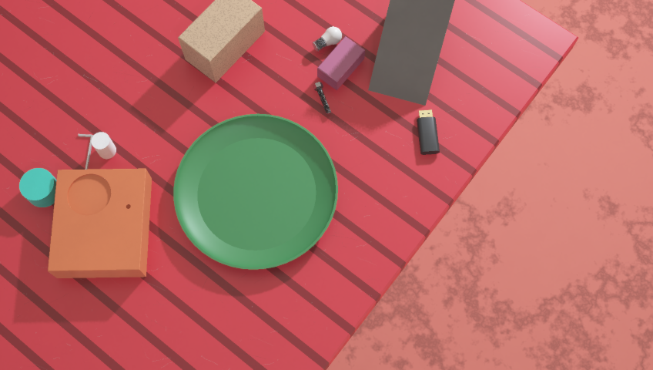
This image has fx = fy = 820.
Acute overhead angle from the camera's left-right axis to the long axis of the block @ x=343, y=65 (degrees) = 52
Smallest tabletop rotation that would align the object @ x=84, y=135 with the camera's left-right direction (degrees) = 86
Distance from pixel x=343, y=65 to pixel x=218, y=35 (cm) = 13.6
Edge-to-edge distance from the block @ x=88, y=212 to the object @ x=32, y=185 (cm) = 0.5
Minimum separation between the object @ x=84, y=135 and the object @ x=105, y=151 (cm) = 0.7
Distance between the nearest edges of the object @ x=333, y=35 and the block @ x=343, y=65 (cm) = 0.5
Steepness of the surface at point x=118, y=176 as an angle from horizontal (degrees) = 0
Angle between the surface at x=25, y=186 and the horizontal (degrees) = 0
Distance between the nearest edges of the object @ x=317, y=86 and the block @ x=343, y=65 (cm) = 0.4
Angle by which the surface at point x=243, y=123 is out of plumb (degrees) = 57
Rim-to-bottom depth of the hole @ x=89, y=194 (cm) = 0.3
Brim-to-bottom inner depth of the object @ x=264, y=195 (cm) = 1.2
